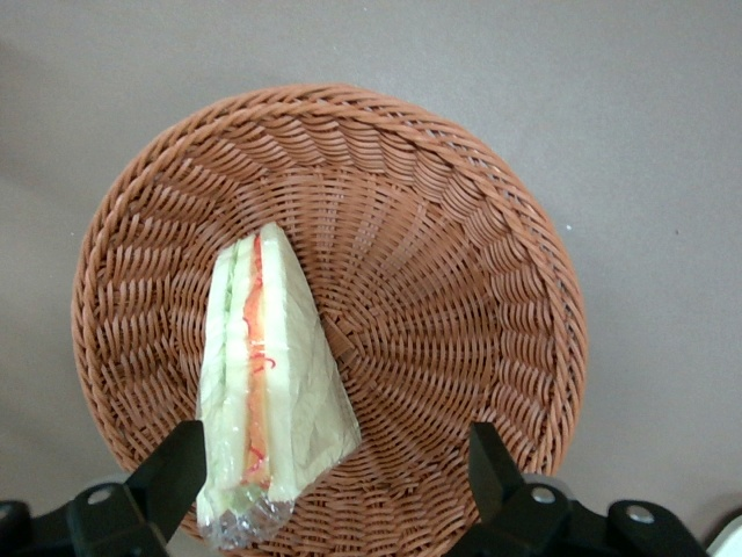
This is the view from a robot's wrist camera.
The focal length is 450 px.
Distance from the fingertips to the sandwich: 0.061 meters.
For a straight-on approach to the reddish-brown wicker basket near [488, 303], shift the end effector 0.083 meters to the right and 0.022 meters up.
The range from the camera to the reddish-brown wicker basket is 0.274 meters.
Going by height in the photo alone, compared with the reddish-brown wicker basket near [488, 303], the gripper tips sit lower.
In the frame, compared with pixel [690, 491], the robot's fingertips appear higher.
